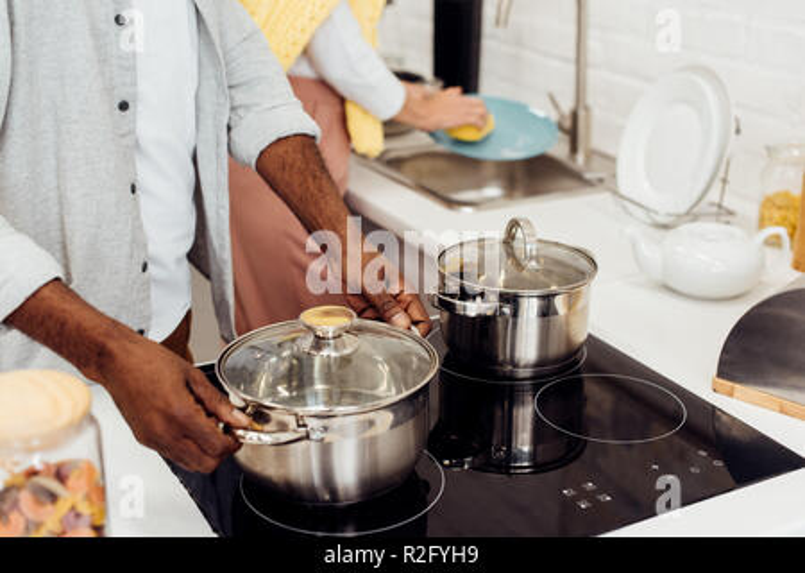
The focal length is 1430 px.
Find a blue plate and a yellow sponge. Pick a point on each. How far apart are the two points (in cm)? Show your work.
Blue plate: at (507, 133), depth ~ 253.1 cm
Yellow sponge: at (473, 131), depth ~ 248.8 cm
Gap in the image plane ~ 6.2 cm
Depth gap = 253.1 - 248.8 = 4.3 cm
Distance = sqrt(gap in the image plane**2 + depth gap**2) = sqrt(6.2**2 + 4.3**2) = 7.5 cm
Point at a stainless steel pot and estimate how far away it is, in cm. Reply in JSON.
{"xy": [330, 405], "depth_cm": 148.1}
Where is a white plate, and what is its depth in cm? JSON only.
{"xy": [675, 144], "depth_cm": 224.9}
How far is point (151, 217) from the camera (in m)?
1.92
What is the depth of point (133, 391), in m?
1.46
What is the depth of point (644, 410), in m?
1.67
